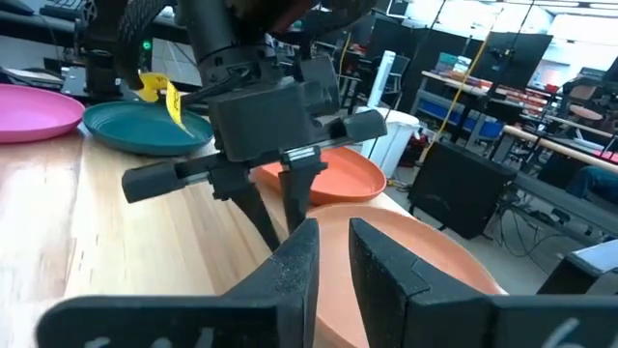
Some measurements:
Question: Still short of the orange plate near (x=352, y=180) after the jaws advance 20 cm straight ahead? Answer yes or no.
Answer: Yes

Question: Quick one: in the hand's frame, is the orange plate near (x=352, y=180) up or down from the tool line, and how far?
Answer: 11.3 cm down

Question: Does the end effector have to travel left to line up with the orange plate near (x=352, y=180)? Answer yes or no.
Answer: No

